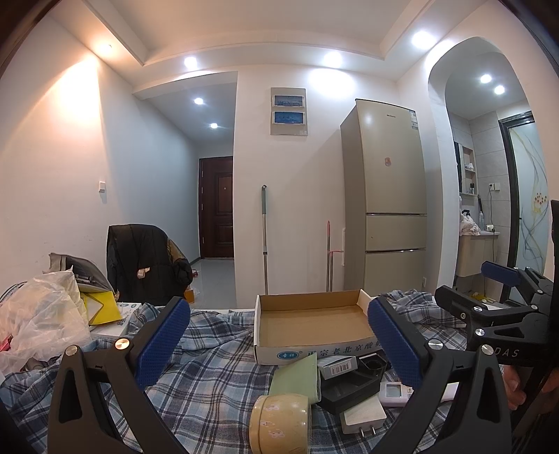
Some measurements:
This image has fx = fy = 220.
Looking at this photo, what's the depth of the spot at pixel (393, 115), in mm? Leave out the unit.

1227

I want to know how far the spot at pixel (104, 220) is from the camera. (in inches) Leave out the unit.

60.3

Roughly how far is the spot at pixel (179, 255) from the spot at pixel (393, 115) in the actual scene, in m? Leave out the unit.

1.868

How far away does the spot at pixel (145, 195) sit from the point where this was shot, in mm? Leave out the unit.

2315

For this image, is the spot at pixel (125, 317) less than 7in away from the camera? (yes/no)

no

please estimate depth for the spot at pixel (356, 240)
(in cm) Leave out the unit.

151.1

